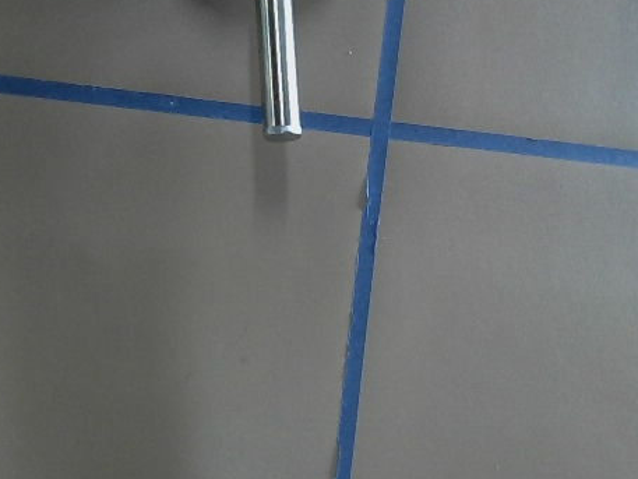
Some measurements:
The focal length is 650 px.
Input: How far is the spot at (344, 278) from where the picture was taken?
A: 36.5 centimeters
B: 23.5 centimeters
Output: A
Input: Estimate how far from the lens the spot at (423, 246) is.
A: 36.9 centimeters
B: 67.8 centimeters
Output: A
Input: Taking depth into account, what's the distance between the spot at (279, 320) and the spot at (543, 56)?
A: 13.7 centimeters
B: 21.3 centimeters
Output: B
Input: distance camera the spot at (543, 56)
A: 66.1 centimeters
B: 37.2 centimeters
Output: B
